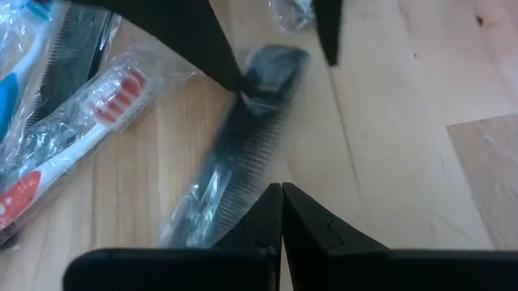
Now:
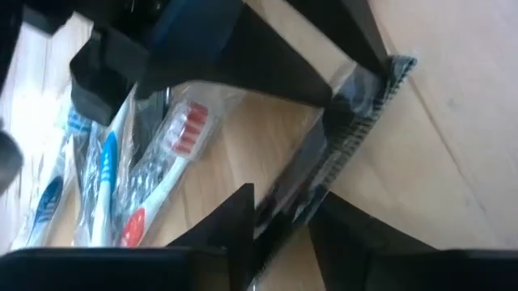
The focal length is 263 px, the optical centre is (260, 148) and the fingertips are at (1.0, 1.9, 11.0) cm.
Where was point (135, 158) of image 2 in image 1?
[40, 113]
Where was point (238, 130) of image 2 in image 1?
[173, 112]
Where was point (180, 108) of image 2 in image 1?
[115, 72]
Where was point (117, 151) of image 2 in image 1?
[17, 98]
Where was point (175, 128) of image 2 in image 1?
[103, 92]
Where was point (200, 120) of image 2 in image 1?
[135, 91]
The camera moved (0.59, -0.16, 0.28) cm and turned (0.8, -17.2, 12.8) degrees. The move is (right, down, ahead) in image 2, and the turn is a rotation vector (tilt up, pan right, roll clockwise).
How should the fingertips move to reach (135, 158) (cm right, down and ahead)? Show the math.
In image 1: (40, 113)
Lens distortion: small, but the point shifts too little to triangulate reliably
Estimated depth ≈ 15.6 cm
Right of the camera = (x − centre x) × depth ÷ focal length = (135 − 260) × 15.6 ÷ 263 = -7.4 cm
Down from the camera = (y − centre y) × depth ÷ focal length = (158 − 148) × 15.6 ÷ 263 = 0.6 cm
Offset = (right, down, depth) − fingertips = (-7.4, 0.6, 15.6) − (1.0, 1.9, 11.0) = (-8.4, -1.3, 4.6) cm
Between the fingers? no
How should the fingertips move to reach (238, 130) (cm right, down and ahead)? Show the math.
In image 1: (173, 112)
Lens distortion: small
Corrected for the turn = (173, 112) rotated by (-0.8, 17.2, -12.8) degrees = (249, 128)
Shift in x = 249 − 238 = 11 px
Pixels from centre = 249 − 260 = -11 px
Depth = (focal length × move right − pixels from centre × move ahead) ÷ shift = (263 × 0.59 − (-11) × 0.28) ÷ 11 = (155.17 − (-3.08)) ÷ 11 = 158.25 ÷ 11 = 14.4 cm
Right of the camera = (x − centre x) × depth ÷ focal length = (238 − 260) × 14.4 ÷ 263 = -1.2 cm
Down from the camera = (y − centre y) × depth ÷ focal length = (130 − 148) × 14.4 ÷ 263 = -1.0 cm
Offset = (right, down, depth) − fingertips = (-1.2, -1.0, 14.4) − (1.0, 1.9, 11.0) = (-2.2, -2.9, 3.4) cm
Between the fingers? no
